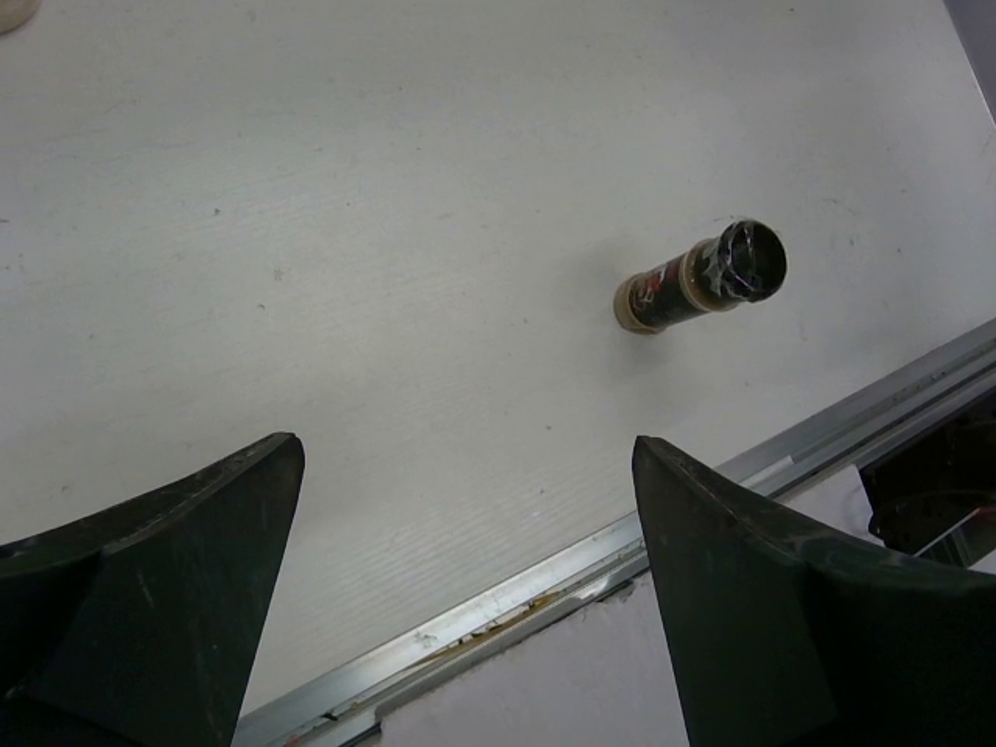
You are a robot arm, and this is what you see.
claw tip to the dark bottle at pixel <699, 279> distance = 0.22 meters
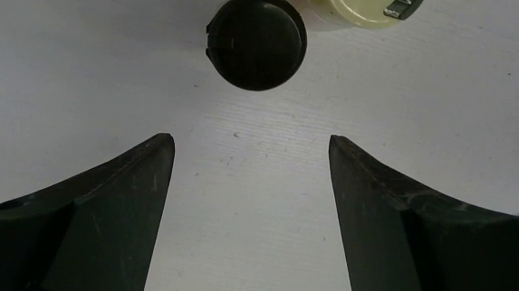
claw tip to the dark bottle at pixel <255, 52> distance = 0.04 meters
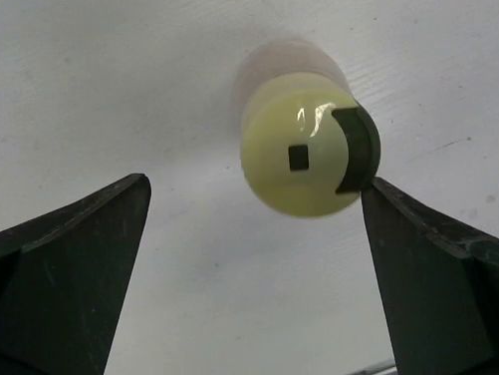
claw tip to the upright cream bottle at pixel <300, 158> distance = 0.02 meters
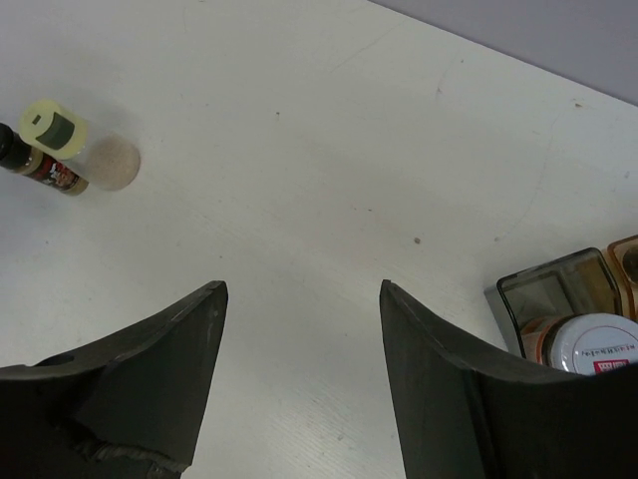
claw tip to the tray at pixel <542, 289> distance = 0.29 meters
